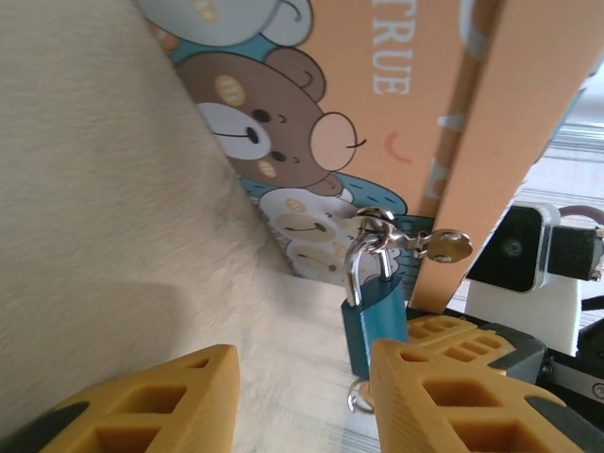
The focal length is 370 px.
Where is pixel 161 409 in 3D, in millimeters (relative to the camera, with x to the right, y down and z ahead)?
(-27, 37, 73)

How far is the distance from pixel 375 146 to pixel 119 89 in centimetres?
5.1

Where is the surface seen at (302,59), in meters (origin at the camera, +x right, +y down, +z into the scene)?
(0.001, -0.029, 0.065)

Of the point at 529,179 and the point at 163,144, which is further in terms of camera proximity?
the point at 529,179

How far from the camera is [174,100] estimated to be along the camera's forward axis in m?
0.078

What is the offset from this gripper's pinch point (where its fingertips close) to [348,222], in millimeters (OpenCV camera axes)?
(15, -35, 19)

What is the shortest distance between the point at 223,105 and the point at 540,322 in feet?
0.589

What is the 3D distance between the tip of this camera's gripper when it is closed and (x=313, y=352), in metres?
0.184

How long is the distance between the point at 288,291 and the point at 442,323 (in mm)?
72

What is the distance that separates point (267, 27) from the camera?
0.061 m

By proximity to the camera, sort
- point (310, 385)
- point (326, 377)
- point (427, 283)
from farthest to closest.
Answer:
1. point (326, 377)
2. point (310, 385)
3. point (427, 283)

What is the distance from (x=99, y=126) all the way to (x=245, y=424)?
140mm

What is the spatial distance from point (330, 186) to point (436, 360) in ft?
0.162

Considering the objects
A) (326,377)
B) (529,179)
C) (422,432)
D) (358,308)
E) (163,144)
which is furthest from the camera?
(529,179)

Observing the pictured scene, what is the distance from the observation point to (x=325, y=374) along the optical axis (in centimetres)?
33.1

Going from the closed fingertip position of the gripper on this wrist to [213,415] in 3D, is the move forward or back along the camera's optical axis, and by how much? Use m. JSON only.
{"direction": "back", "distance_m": 0.022}

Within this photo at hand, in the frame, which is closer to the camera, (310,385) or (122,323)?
(122,323)

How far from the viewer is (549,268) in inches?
6.75

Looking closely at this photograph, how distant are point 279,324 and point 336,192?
97mm

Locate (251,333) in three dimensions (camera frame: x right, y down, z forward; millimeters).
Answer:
(-18, 43, 144)

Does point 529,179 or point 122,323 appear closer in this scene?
point 122,323

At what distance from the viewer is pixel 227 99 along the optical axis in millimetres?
80

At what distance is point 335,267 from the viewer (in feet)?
0.513

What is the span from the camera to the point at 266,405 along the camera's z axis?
180 mm

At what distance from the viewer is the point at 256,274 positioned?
0.139m

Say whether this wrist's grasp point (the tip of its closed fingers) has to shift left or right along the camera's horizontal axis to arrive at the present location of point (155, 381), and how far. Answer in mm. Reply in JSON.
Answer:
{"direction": "left", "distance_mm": 29}

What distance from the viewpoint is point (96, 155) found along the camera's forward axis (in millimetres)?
62
